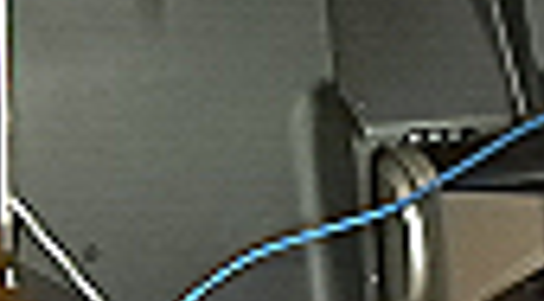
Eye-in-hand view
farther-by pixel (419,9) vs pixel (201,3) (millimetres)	71
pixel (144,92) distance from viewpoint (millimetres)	417
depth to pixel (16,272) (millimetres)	405
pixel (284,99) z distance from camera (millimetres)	430
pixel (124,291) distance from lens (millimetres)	397
